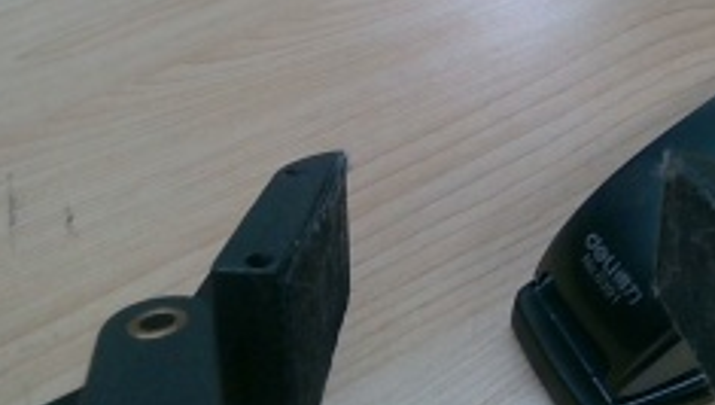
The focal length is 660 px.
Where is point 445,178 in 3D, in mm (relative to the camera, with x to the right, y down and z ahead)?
(33, -9, 243)

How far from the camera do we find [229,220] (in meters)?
0.250

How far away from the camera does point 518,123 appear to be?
252 millimetres

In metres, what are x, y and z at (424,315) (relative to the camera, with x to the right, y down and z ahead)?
(0.022, 0.036, 0.211)

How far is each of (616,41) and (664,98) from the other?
3.9 cm

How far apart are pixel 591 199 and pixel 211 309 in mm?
115

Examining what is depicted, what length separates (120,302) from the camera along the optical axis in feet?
0.779

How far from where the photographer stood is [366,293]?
0.221 m

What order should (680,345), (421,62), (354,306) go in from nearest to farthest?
(680,345) < (354,306) < (421,62)

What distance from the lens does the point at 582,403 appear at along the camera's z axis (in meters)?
0.169

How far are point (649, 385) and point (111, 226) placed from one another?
7.67 inches

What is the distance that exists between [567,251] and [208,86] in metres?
0.190

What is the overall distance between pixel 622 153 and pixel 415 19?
119 mm

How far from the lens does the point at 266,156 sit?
266 millimetres

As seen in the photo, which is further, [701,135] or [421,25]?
[421,25]

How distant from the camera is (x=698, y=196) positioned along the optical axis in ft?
0.279

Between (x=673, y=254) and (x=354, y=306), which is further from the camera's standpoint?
(x=354, y=306)

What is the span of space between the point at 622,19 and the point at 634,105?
53 mm

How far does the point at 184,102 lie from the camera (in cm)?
29.5

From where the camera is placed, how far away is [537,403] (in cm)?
18.7

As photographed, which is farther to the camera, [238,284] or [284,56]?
[284,56]

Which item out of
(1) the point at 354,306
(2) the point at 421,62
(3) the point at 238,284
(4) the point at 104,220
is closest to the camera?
(3) the point at 238,284

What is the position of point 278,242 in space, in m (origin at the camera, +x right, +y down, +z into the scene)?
(-0.009, 0.005, 0.079)
